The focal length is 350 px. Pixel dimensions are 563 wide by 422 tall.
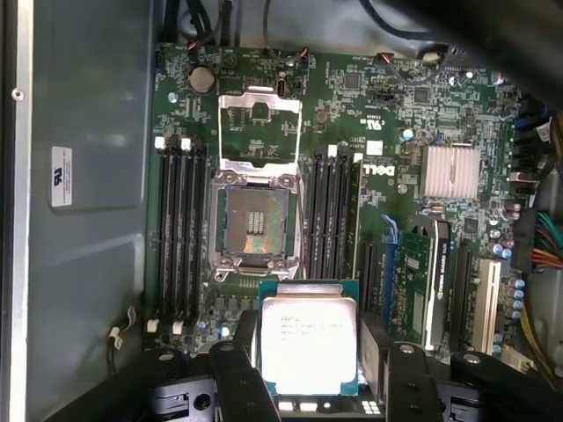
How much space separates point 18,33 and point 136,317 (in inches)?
8.48

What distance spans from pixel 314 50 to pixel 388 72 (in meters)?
0.065

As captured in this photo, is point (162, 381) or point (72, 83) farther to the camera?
point (72, 83)

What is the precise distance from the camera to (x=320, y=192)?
28.7 cm

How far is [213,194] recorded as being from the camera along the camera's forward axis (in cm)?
28.6

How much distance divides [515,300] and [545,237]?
6.1 centimetres

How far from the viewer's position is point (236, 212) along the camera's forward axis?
0.940ft

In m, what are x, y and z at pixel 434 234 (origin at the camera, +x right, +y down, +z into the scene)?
(0.098, 0.012, 0.224)

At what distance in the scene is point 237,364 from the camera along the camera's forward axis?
0.319 feet

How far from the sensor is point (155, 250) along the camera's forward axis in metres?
0.289

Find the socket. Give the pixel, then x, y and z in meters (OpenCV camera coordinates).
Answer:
[256, 222], at (-0.021, 0.006, 0.287)

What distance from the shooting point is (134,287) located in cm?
28.5

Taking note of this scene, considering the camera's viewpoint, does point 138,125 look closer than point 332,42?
Yes

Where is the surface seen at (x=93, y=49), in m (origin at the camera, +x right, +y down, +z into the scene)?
(-0.107, -0.094, 0.195)

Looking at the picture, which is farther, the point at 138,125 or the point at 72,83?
the point at 138,125

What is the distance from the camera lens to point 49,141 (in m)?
0.164

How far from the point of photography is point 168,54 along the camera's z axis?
0.282m

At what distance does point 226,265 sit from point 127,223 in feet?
0.274

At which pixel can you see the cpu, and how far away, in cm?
(308,345), 14.8 cm
